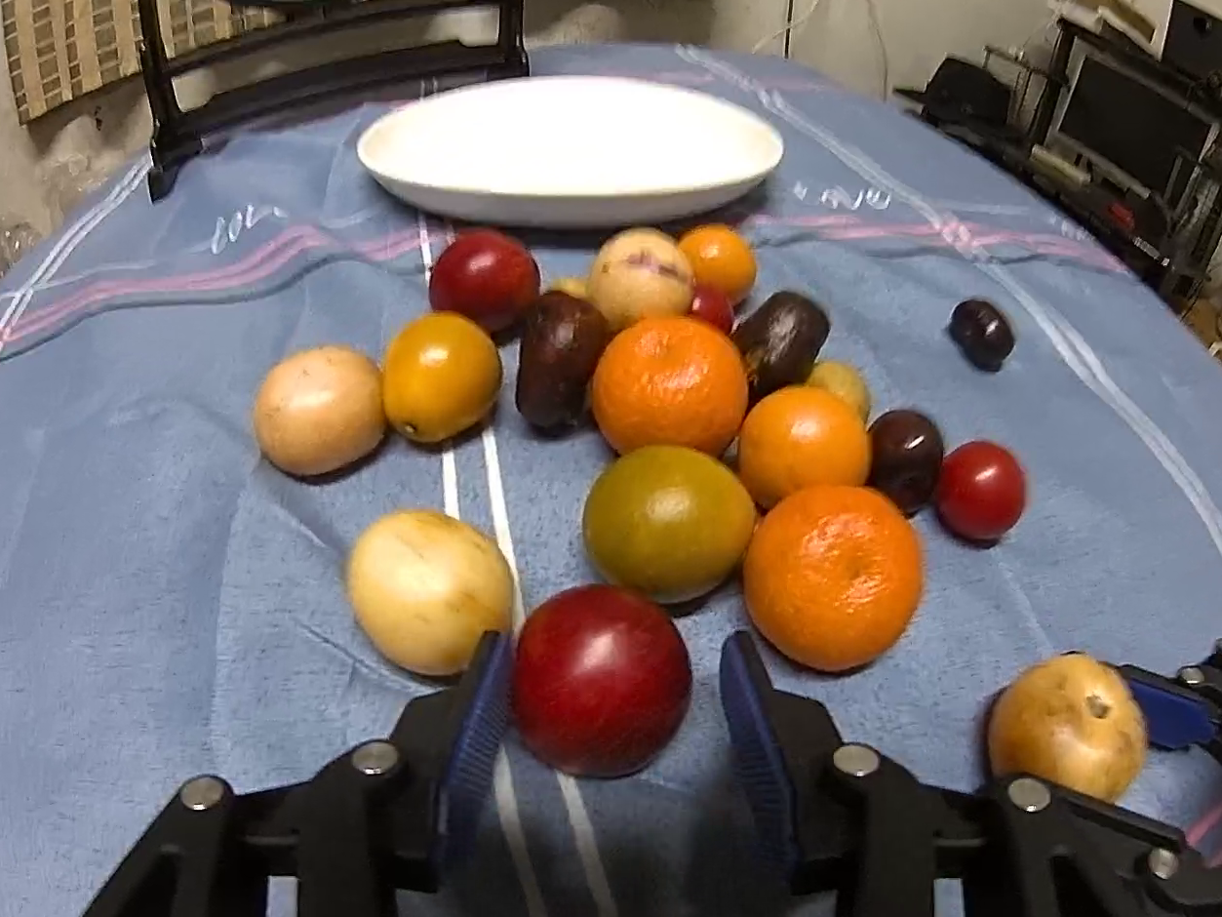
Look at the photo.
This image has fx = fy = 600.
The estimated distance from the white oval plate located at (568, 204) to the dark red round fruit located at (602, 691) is 211 millimeters.
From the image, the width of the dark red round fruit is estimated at 35 millimeters.
